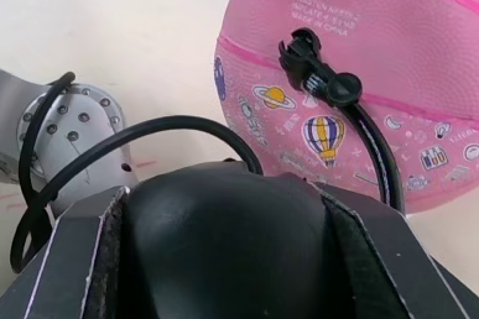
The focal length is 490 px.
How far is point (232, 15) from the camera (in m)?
0.274
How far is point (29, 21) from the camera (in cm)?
50.8
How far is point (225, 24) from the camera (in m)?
0.281
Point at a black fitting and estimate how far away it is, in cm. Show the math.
Location: (311, 76)
Opposite edges: (288, 44), (347, 105)
Apparent size = sqrt((347 - 288)^2 + (105 - 44)^2) = 85 px
Actual size: about 3.9 cm
Depth = focal length * actual size / apparent size = 490 * 3.9 / 85 = 22.5 cm
